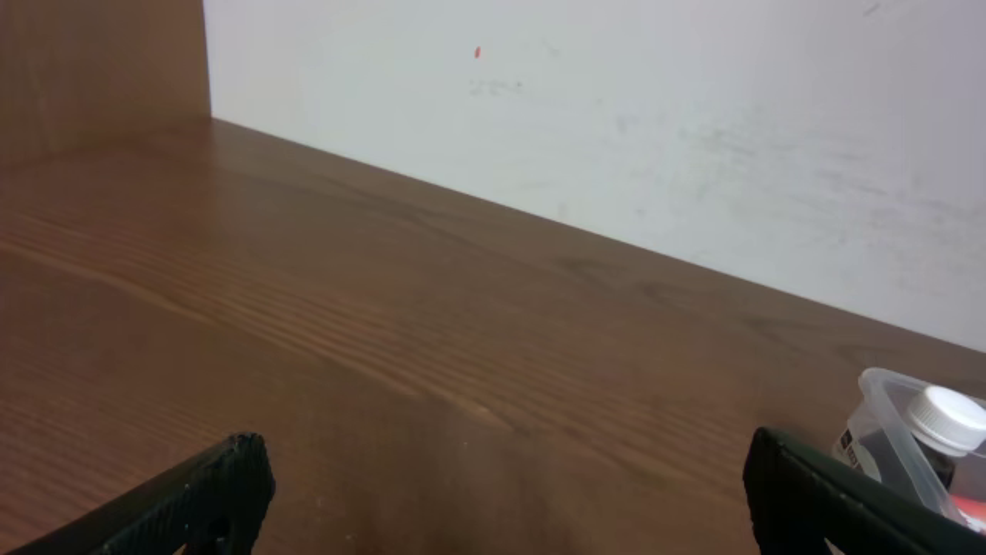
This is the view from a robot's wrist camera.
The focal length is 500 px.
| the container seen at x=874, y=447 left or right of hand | Right. |
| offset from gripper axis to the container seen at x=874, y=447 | 208 mm to the right, 131 mm down. |
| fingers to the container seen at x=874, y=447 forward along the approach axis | 133 mm. |
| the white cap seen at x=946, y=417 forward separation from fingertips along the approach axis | 118 mm. |
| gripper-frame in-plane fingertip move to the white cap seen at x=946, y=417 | 221 mm to the right, 96 mm down. |
